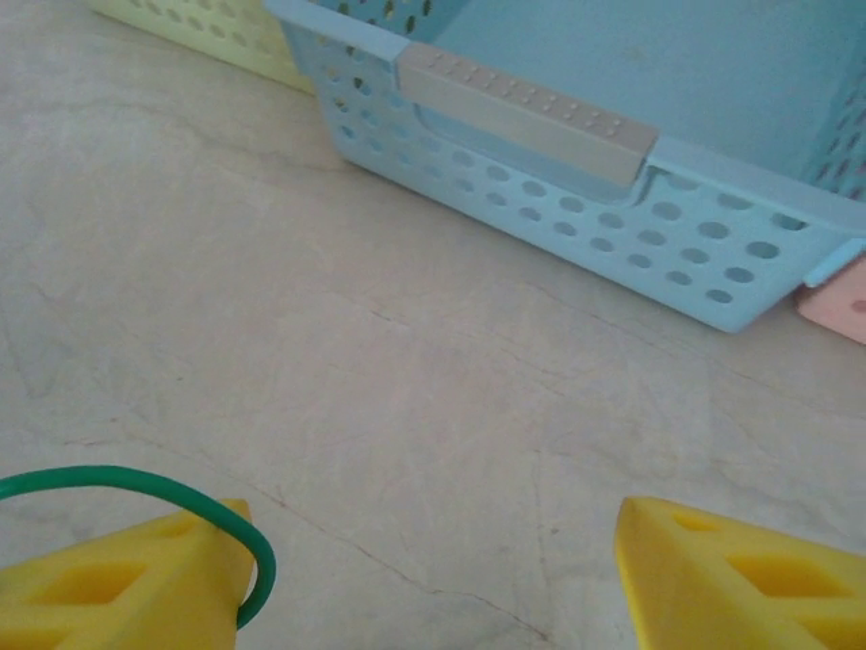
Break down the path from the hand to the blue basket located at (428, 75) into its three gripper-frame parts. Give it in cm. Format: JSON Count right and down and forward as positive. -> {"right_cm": -0.2, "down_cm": -7.0, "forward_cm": 10.5}
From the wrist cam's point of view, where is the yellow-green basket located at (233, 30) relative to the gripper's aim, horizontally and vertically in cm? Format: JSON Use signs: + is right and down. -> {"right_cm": -9.8, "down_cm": -8.9}
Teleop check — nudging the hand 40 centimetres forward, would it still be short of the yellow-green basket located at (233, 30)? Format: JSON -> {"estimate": false}
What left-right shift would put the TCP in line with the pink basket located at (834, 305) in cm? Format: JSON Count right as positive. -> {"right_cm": 14.4}
